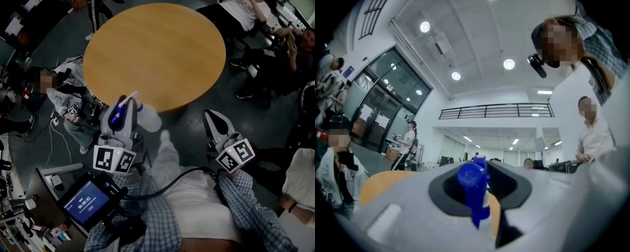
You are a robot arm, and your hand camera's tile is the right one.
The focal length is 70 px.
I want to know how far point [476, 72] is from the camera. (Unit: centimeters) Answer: 327.2
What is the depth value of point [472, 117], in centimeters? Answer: 309.5
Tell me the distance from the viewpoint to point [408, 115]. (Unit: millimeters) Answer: 2534
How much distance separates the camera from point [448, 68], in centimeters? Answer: 306.9
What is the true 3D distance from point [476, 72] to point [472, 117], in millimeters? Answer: 2384
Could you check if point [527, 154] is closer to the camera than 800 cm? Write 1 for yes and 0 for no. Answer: 1
